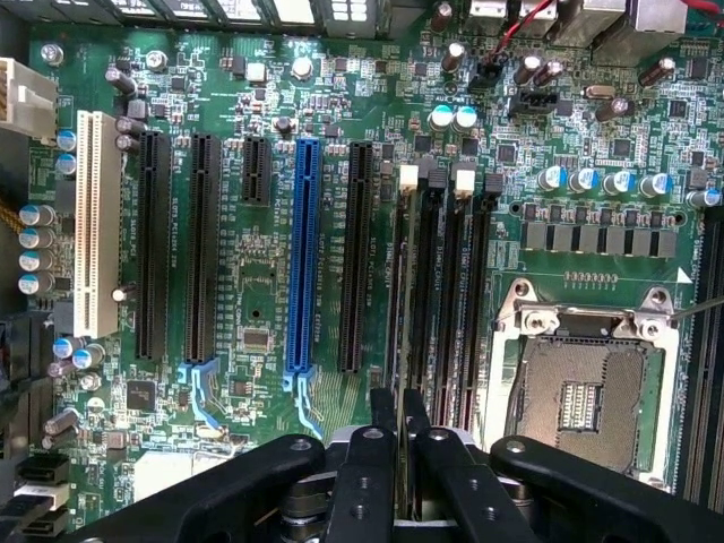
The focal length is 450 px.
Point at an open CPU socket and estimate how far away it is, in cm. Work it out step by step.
Pixel: (583, 390)
Endpoints: (487, 371), (673, 387)
Size in the image = √((673 - 487)² + (387 - 371)²) = 187 px
True size ≈ 7.7 cm
Depth = focal length · true size / size in the image = 450 · 7.7 / 187 = 18.5 cm
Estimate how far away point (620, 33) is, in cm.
15.4
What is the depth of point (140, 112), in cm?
17.6
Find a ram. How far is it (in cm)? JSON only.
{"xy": [406, 296], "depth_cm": 17.9}
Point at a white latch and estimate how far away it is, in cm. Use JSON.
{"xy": [408, 174], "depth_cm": 16.0}
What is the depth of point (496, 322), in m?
0.180
